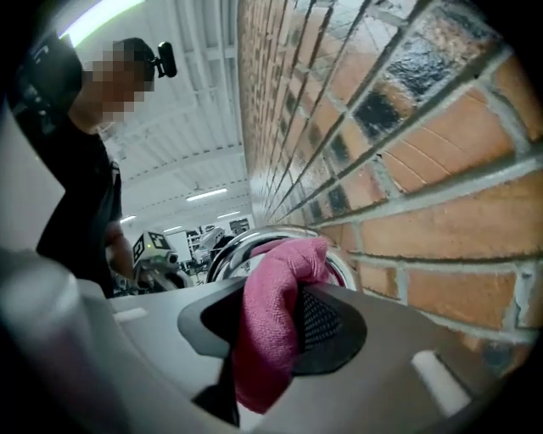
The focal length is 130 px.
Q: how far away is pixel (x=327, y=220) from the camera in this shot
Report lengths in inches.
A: About 9.6in
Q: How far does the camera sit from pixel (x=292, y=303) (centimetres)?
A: About 7.4cm
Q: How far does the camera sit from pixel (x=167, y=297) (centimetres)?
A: About 4.6cm
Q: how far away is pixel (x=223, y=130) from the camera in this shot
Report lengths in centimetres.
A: About 201.5cm
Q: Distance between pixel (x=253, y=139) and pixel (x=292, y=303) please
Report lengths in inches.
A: About 38.9in
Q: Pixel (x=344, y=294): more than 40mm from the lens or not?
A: Yes
